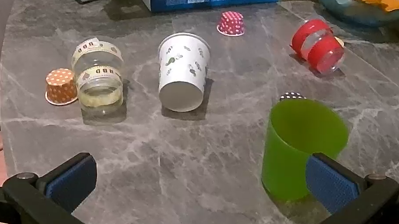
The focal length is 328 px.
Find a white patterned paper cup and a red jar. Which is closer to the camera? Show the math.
White patterned paper cup: at (182, 73), depth ≈ 36.3 cm
Red jar: at (317, 52), depth ≈ 46.3 cm
Compare the depths: 36.3 < 46.3
Closer to the camera: white patterned paper cup
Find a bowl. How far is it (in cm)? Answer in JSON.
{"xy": [359, 7], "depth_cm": 58.8}
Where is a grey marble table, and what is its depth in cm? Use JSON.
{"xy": [201, 165], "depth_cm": 32.6}
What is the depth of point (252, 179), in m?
0.316
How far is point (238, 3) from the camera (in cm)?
67.6
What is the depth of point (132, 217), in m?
0.268
